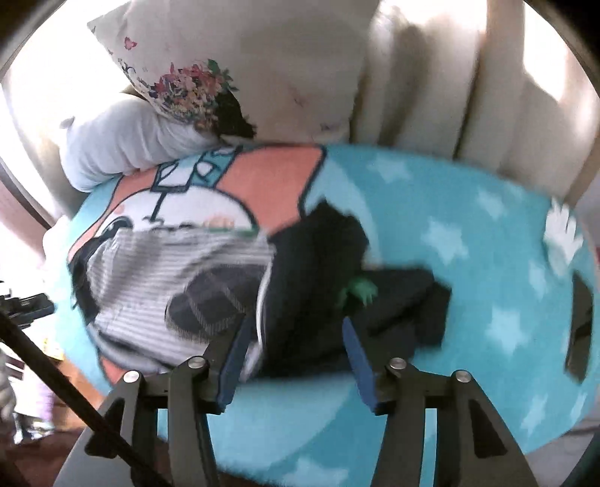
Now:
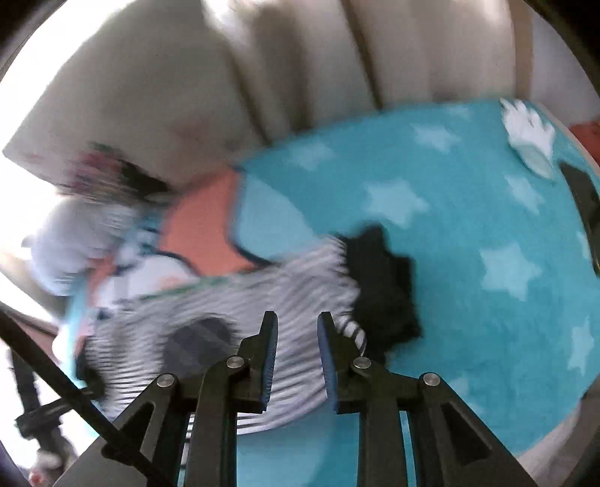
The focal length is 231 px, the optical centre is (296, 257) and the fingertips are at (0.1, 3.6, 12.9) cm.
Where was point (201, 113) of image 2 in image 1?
[318, 86]
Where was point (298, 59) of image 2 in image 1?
[416, 87]
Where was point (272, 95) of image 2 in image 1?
[382, 104]
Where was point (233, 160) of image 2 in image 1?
[319, 139]
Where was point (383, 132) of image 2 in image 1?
[454, 178]
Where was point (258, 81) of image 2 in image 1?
[376, 87]
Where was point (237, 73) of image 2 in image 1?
[366, 71]
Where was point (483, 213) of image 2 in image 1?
[504, 279]
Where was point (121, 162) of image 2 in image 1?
[221, 87]
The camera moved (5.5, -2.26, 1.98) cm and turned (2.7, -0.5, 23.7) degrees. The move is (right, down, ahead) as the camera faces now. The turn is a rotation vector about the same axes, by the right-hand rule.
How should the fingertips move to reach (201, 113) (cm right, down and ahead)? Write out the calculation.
Same point in image 1: (318, 86)
Lens distortion: too large to triangulate
Depth ≈ 17.8 cm
Right of the camera ≈ -9.3 cm
Down from the camera ≈ -14.0 cm
From the fingertips = (right, down, depth) - fingertips = (-9.3, -14.0, 17.8) - (0.1, 3.6, 12.9) = (-9.4, -17.6, 4.9) cm
Would the fingertips close on that exact spot? no
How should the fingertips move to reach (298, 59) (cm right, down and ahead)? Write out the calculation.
Same point in image 1: (416, 87)
Lens distortion: too large to triangulate
Depth ≈ 18.1 cm
Right of the camera ≈ 0.2 cm
Down from the camera ≈ -21.5 cm
From the fingertips = (right, down, depth) - fingertips = (0.2, -21.5, 18.1) - (0.1, 3.6, 12.9) = (0.1, -25.1, 5.2) cm
Would the fingertips close on that exact spot? no
